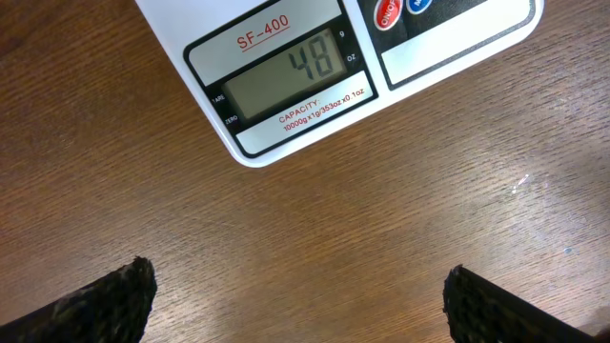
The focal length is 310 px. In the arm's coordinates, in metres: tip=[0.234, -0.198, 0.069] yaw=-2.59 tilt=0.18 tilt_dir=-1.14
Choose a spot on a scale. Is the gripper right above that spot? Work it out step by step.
Scale: at (293, 66)
Where the gripper would land: (302, 193)
Gap right in the picture ~ -0.005 m
Gap up in the picture ~ 0.066 m
Picture right, in the arm's axes = (cos(yaw), sin(yaw)) = (cos(-2.59), sin(-2.59)) = (-0.852, -0.524)
Picture up, in the arm's axes = (-sin(yaw), cos(yaw)) = (0.524, -0.852)
Move = gap right * picture right + gap up * picture up = -0.005 * (-0.852, -0.524) + 0.066 * (0.524, -0.852) = (0.039, -0.054) m
Target = tip + move = (0.234, -0.198) + (0.039, -0.054) = (0.273, -0.252) m
Distance to move = sqrt(0.039**2 + (-0.054)**2) = 0.067 m
Lined up (within 0.02 m)? 0.067 >= 0.02, so no
